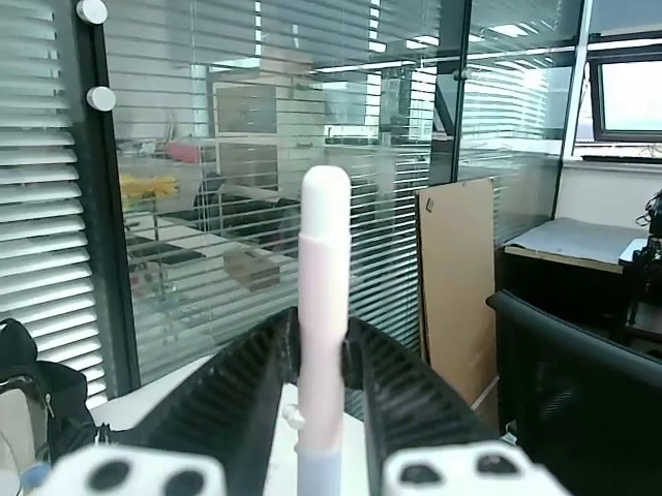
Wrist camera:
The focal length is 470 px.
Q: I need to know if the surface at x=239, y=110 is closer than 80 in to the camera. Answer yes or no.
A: yes
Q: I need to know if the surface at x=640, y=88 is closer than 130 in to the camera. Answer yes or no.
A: yes
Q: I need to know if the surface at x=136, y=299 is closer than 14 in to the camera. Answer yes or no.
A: no
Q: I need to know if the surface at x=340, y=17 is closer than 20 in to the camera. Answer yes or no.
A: no
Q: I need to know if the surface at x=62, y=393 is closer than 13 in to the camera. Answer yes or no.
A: no
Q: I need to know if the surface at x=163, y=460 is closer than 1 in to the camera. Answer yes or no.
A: no
